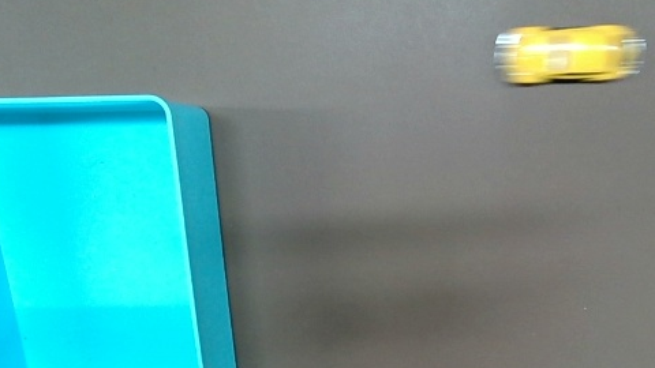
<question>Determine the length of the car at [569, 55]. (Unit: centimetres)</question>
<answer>13 centimeters or so.</answer>
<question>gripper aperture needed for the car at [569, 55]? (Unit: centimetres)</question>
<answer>Looks like 5 centimeters.</answer>
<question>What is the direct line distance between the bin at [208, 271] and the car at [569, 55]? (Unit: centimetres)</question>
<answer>My estimate is 37 centimeters.</answer>
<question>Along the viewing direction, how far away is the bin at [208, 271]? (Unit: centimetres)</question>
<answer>46 centimeters or so.</answer>
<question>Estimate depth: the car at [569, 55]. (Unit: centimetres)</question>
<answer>47 centimeters from the camera.</answer>
